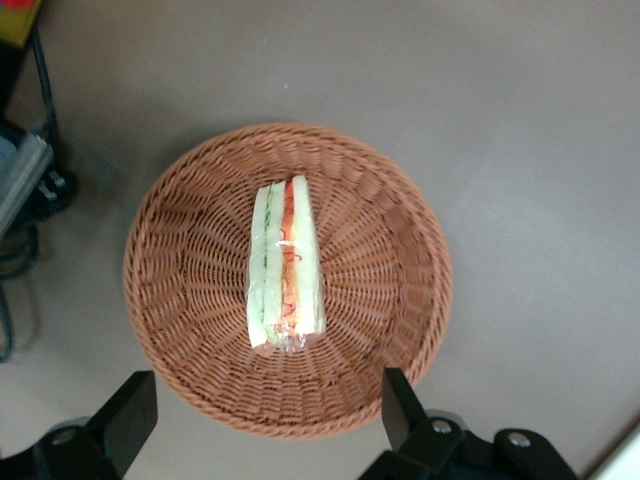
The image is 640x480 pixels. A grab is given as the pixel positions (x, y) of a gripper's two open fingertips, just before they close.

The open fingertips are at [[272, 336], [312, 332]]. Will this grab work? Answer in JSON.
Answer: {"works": false, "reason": "too_narrow"}

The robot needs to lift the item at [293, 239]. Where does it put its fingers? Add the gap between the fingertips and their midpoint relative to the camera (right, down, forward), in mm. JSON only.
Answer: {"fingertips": [[224, 298], [341, 286]], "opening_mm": 90, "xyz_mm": [-31, 36, 293]}

